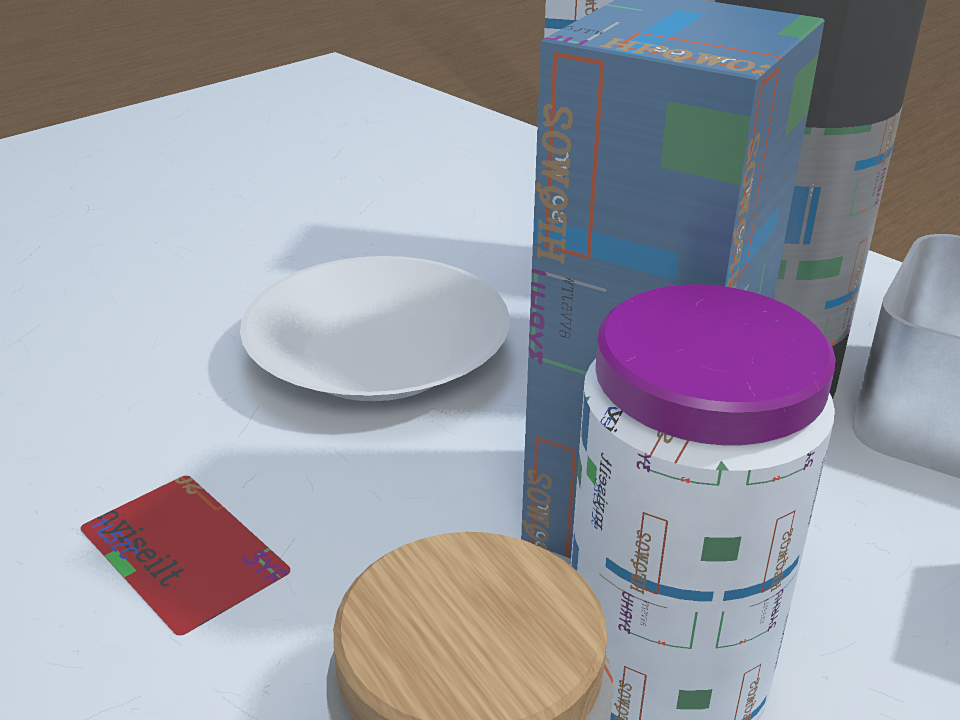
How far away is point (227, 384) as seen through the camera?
0.564m

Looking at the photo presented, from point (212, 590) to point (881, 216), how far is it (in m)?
2.322

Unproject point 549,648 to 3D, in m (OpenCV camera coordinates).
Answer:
(0.017, 0.069, 0.256)

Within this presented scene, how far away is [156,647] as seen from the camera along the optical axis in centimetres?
41.4

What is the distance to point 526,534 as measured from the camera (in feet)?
1.518

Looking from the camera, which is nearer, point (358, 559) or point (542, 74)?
point (542, 74)

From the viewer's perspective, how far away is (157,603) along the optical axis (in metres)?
0.432

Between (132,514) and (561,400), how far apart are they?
20.3 centimetres

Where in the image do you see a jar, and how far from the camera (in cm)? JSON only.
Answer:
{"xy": [699, 493], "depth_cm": 30.7}

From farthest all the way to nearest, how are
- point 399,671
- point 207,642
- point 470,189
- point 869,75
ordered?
point 470,189
point 869,75
point 207,642
point 399,671

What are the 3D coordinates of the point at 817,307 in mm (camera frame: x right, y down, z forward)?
(159, -25, 506)

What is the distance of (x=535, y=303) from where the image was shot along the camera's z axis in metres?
0.400

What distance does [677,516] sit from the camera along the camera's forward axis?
0.314 m

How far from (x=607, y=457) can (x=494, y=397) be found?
0.237m

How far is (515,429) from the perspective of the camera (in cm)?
53.3

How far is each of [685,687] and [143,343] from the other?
0.372 meters

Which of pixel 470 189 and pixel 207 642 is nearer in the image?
pixel 207 642

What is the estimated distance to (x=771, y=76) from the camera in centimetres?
33.1

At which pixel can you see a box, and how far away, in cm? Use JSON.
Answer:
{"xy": [650, 191], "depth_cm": 35.3}
